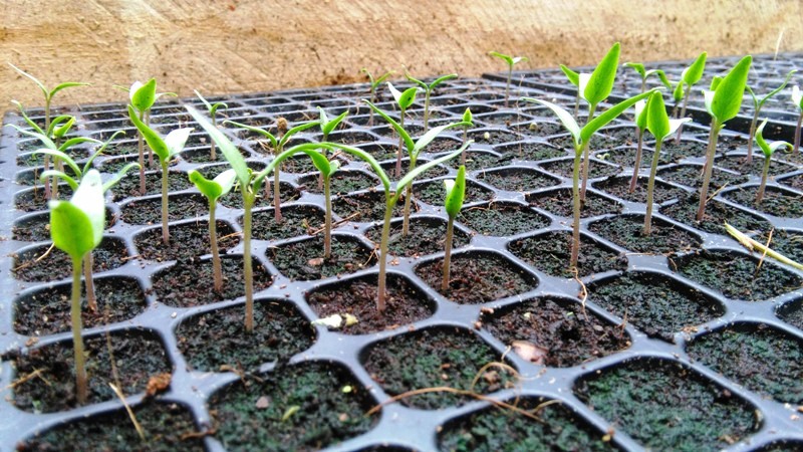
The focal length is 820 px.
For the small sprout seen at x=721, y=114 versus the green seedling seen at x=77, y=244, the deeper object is the small sprout.
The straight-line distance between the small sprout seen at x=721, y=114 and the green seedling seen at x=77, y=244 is two hundred thirty-two millimetres.
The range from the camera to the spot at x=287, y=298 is two hundred sixty-one millimetres.
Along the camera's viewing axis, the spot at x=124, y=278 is two hundred seventy-four millimetres out.
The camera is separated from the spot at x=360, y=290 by two hundred seventy-two millimetres.
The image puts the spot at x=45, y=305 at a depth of two hundred fifty-six millimetres.
